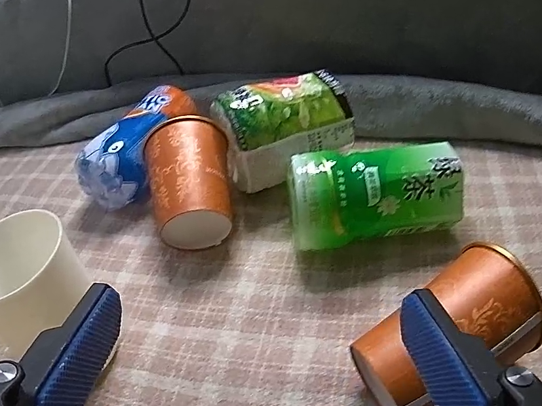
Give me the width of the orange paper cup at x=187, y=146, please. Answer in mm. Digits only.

57

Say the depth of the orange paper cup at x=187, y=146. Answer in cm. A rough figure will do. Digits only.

30

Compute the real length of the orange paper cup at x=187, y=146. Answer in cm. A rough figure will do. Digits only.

10

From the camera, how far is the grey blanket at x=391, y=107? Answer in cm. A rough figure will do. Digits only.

35

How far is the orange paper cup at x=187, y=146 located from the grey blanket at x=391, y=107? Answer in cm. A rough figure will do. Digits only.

19

